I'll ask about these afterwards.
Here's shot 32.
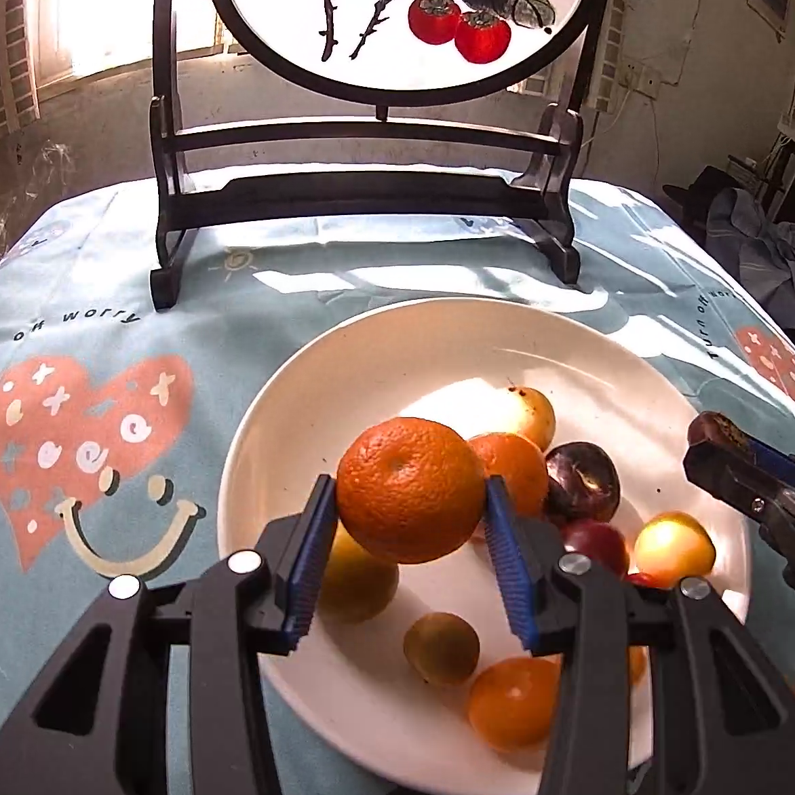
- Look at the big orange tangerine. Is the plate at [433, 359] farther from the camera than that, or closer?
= farther
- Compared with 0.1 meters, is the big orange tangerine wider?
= No.
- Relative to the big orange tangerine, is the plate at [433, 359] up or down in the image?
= up
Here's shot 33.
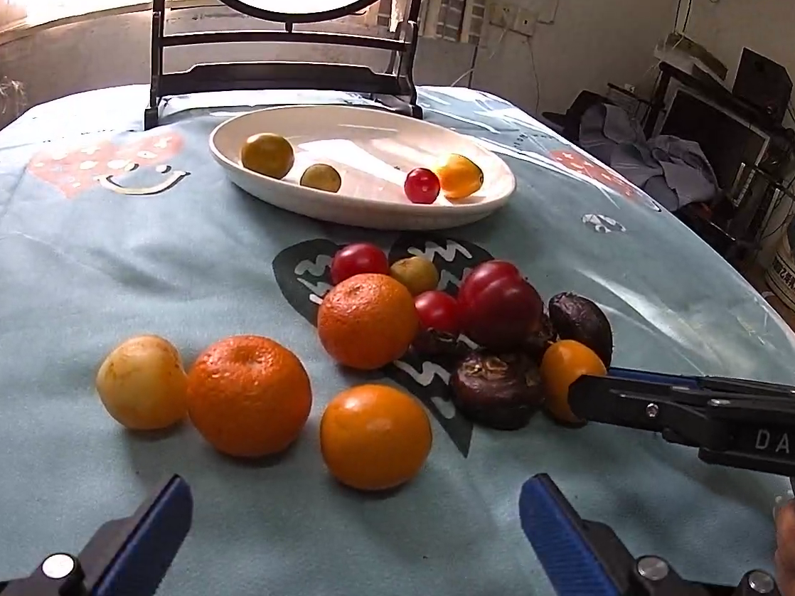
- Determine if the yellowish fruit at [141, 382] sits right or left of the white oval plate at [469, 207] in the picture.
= left
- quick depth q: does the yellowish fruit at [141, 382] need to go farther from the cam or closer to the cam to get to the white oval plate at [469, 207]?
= farther
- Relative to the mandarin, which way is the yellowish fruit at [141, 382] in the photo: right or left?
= left
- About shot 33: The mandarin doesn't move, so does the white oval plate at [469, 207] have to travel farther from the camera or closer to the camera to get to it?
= closer
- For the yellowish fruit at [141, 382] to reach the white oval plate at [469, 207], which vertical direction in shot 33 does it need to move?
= up
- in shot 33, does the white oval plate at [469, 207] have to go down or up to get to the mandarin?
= down
